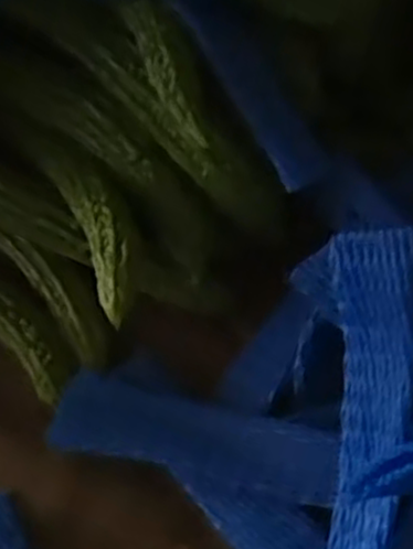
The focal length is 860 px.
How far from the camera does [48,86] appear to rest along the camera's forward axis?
0.629 m

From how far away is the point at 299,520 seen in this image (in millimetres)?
567

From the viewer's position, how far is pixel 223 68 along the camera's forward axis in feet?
1.818

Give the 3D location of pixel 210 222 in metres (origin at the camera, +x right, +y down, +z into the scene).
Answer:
(0.003, -0.036, 0.607)

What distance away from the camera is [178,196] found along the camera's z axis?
0.602m

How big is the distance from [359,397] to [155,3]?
0.278 meters

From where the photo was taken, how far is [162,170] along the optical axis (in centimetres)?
59.8

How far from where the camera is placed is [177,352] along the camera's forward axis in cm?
65.5

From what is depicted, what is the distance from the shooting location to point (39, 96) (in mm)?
633

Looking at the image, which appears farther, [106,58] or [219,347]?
[219,347]

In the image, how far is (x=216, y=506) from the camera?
578 mm

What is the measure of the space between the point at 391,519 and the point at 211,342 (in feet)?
0.680

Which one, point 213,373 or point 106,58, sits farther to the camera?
point 213,373

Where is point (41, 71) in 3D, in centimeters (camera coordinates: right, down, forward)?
(-11.5, -14.3, 62.3)

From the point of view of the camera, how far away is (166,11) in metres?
0.546

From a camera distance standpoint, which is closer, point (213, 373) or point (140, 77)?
point (140, 77)

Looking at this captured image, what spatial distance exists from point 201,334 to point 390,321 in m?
0.177

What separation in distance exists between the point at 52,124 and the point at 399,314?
0.942ft

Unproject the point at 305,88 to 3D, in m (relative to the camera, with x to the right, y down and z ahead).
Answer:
(0.071, -0.133, 0.621)

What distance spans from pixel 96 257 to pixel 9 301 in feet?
0.370

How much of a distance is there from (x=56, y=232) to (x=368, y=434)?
263 mm
